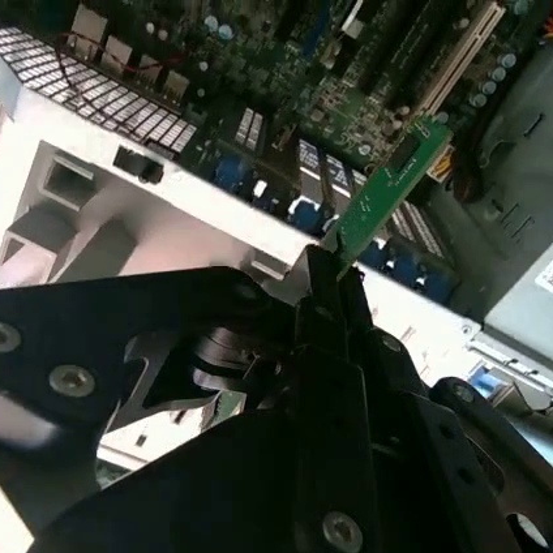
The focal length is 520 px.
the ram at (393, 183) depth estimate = 16 cm
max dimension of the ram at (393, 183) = 5 cm
